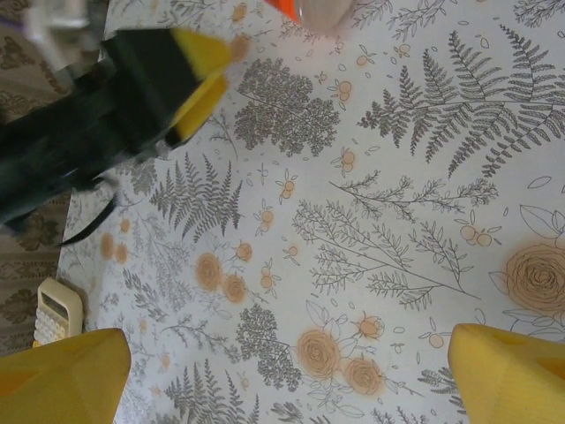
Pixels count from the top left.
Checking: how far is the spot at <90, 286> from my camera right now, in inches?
20.5 in.
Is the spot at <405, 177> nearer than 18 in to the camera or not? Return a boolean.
True
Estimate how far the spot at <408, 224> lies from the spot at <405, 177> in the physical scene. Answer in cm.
~3.5 cm
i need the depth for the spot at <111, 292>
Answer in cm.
48.3 cm.
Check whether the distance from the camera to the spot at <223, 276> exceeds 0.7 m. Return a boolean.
False
